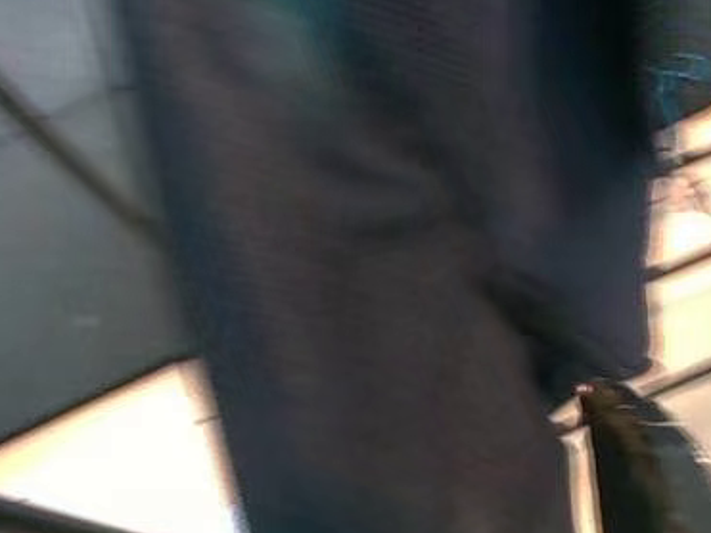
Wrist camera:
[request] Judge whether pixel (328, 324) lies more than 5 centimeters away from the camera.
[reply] Yes.
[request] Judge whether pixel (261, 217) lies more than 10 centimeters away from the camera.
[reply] No.
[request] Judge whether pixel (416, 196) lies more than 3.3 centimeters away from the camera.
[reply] Yes.
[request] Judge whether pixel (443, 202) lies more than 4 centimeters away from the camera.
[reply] Yes.
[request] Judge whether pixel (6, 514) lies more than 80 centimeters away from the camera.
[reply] No.
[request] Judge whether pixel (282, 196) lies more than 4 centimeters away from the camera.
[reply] Yes.
